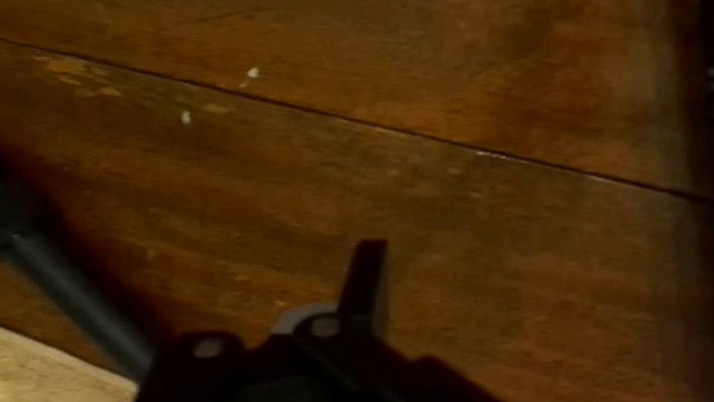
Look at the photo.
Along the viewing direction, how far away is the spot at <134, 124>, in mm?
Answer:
Depth: 318 mm.
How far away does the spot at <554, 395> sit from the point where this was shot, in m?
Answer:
The spot at <554, 395> sits about 0.305 m away.
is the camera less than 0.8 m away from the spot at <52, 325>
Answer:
yes
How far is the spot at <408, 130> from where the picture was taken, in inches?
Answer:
Roughly 11.4 in.
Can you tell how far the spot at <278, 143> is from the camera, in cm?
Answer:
Roughly 30.4 cm.
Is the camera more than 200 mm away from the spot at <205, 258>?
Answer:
yes
